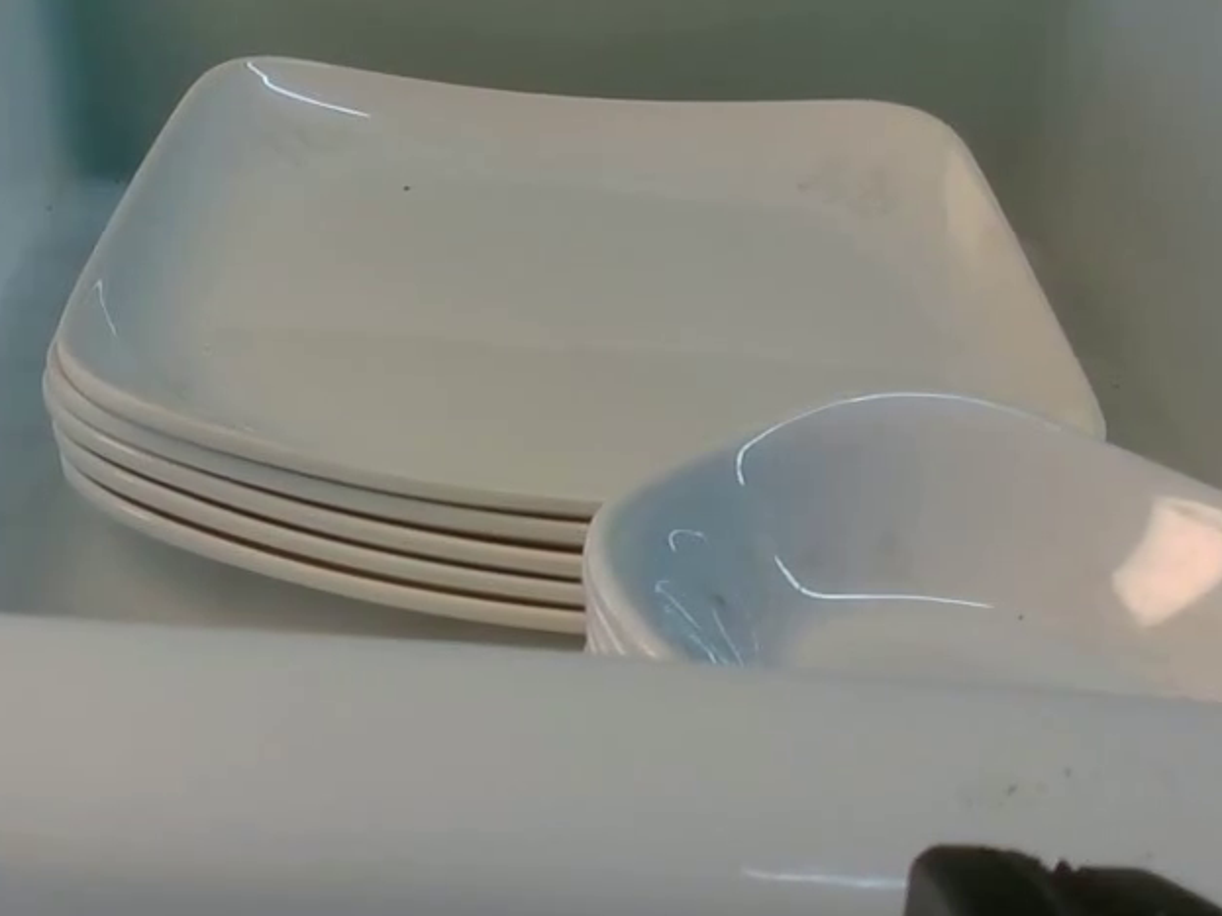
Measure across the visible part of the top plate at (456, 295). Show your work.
Physical size ≈ 22.7 cm
Opposite edges: (89, 263), (1059, 333)
Size in the image = √((1059 − 89)² + (333 − 263)²) = 973 px
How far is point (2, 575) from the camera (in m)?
0.407
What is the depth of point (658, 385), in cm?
42.7
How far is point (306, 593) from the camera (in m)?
0.397
